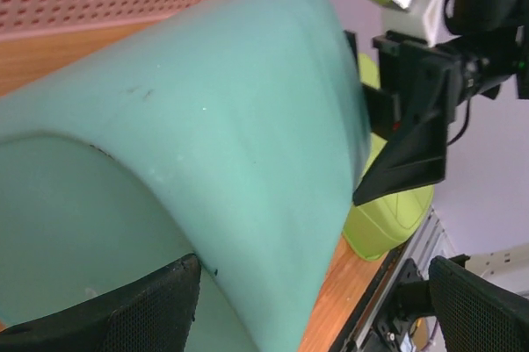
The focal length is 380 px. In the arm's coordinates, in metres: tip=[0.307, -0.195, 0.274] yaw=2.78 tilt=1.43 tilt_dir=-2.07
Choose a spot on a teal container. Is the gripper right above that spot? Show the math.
Teal container: pixel (180, 148)
Spot straight below the gripper: (267, 274)
Offset right in the image ~ -0.056 m
Offset up in the image ~ 0.029 m
Image right, in the arm's axes = (cos(yaw), sin(yaw)) = (cos(2.78), sin(2.78)) = (-0.935, 0.354)
Image up, in the arm's axes = (-sin(yaw), cos(yaw)) = (-0.354, -0.935)
Move = offset right * image right + offset up * image up = -0.056 * (-0.935, 0.354) + 0.029 * (-0.354, -0.935) = (0.042, -0.047) m
Goal = tip + move = (0.307, -0.195) + (0.042, -0.047) = (0.349, -0.242) m
Distance to move = sqrt(0.042**2 + (-0.047)**2) = 0.063 m
Lined up (within 0.02 m)? 0.063 >= 0.02, so no
